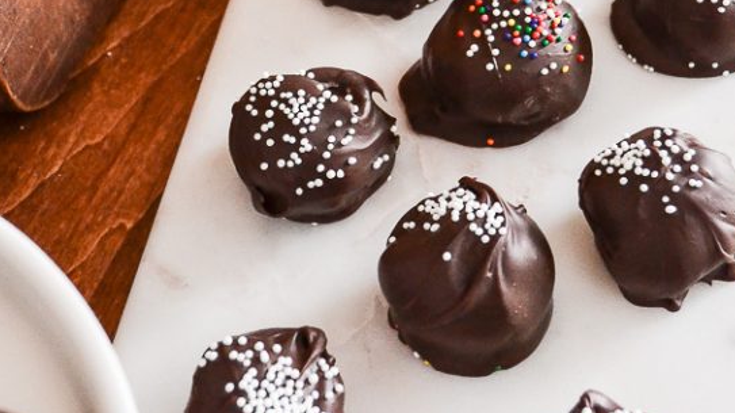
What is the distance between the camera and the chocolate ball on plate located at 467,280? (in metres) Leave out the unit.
0.507
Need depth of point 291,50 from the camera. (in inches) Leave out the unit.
22.5
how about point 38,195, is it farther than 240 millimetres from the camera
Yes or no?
Yes.
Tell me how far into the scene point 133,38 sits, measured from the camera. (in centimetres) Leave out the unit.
59.6
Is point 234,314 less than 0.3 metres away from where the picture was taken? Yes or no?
No.
